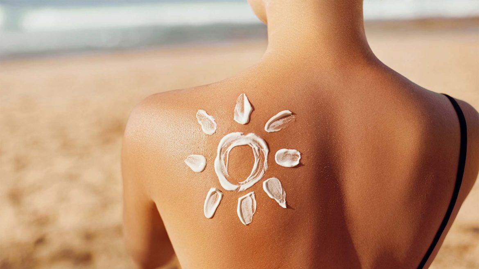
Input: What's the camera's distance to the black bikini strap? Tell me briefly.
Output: The camera is 69.3 centimetres from the black bikini strap.
